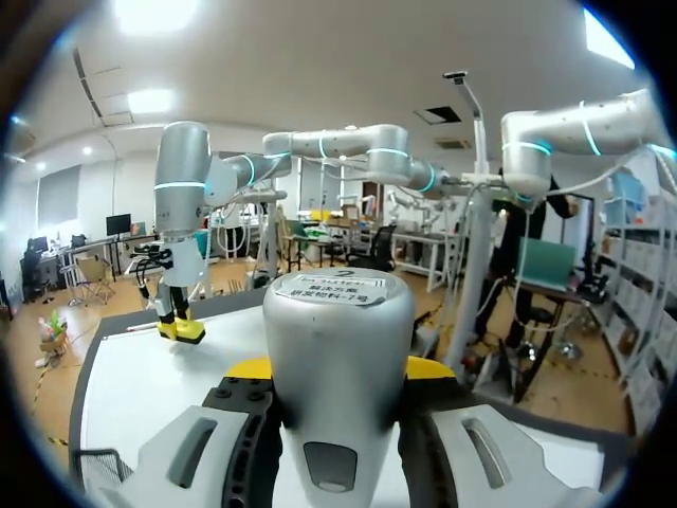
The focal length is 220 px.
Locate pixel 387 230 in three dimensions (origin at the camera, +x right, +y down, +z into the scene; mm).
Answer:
(473, -345, 2385)

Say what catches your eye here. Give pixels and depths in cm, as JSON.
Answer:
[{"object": "probe", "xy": [336, 350], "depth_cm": 5.8}]

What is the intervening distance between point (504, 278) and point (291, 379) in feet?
4.374

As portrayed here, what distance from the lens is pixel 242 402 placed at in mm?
60

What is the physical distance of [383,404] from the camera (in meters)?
0.066

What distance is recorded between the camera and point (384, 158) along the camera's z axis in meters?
0.577

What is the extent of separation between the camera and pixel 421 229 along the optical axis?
3248 mm

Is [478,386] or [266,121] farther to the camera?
[266,121]

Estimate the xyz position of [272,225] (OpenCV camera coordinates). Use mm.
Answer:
(-731, -368, 2191)

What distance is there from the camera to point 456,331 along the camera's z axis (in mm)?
961

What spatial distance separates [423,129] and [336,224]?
2487 millimetres

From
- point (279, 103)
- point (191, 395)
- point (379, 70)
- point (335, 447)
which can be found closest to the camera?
point (335, 447)

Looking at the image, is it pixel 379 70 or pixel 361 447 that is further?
pixel 379 70

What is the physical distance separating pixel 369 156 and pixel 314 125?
142.04 inches

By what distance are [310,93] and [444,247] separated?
2990 millimetres

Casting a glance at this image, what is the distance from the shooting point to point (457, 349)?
3.139 feet

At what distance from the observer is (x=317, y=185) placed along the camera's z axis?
5001mm

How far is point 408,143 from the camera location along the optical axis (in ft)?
1.944
